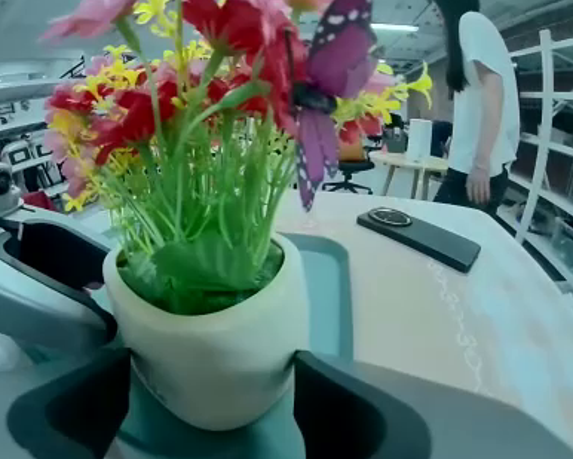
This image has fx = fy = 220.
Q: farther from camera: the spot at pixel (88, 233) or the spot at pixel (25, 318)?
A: the spot at pixel (88, 233)
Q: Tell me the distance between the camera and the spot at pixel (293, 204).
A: 423mm
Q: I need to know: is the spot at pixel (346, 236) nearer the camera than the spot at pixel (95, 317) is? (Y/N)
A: N
